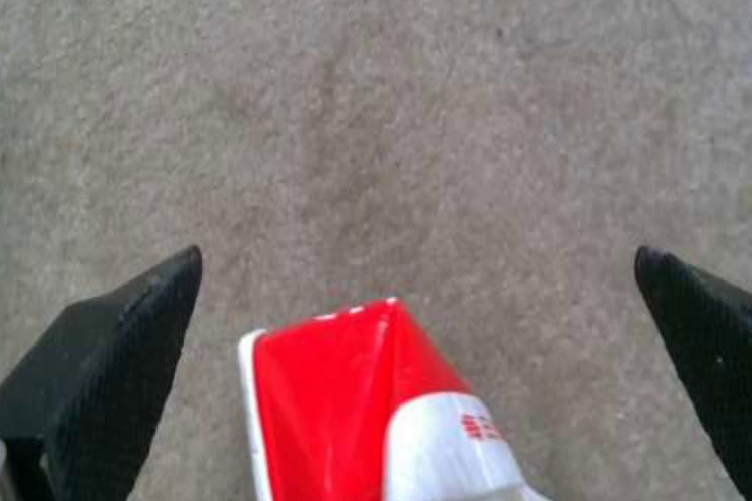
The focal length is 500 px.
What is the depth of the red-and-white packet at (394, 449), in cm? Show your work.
Real size ≈ 8.2 cm
Edges: (253, 467), (501, 436)
Apparent size = sqrt((501 - 253)^2 + (467 - 436)^2) = 250 px
Distance from the camera = focal length * real size / apparent size = 500 * 8.2 / 250 = 16.4 cm
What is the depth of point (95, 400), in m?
0.077
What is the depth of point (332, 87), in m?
0.231
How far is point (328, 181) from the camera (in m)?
0.220
